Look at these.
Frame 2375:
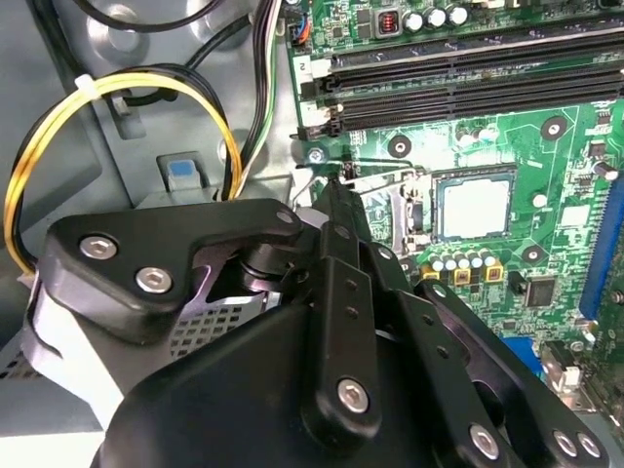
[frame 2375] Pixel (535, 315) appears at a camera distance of 24.9 cm.
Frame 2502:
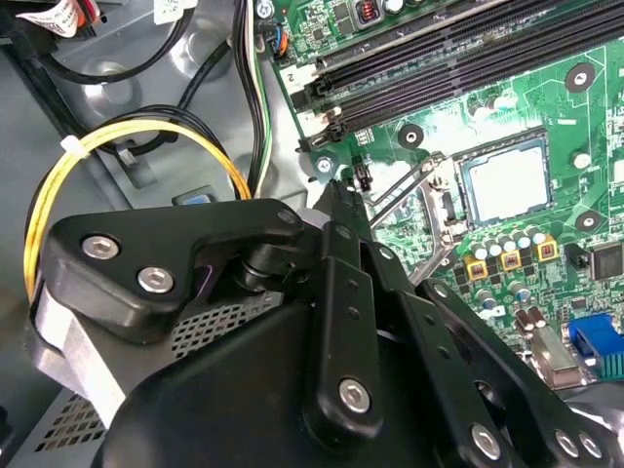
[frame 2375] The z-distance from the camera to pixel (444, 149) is 19.7 cm.
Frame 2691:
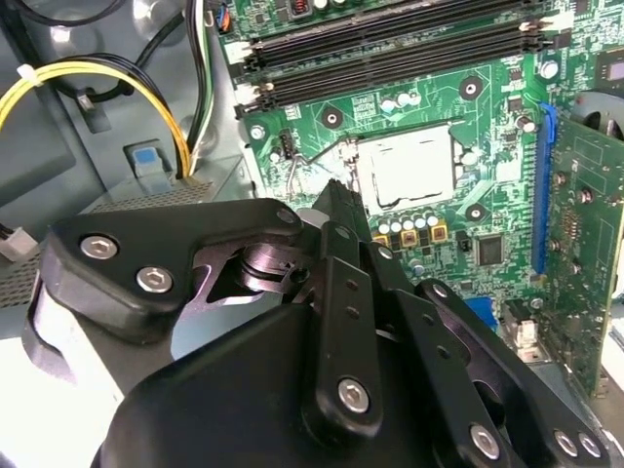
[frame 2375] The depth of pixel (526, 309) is 24.7 cm.
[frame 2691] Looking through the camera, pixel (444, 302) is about 11.4 cm away.
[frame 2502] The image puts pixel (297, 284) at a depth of 11.1 cm.
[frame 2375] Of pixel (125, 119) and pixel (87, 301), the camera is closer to pixel (87, 301).
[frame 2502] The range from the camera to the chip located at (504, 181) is 18.5 cm.
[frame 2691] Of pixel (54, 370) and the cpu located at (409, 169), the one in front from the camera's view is pixel (54, 370).
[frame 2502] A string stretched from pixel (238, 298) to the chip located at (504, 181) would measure 14.4 cm.
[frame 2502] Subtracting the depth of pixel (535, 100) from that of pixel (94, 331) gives -10.4 cm.
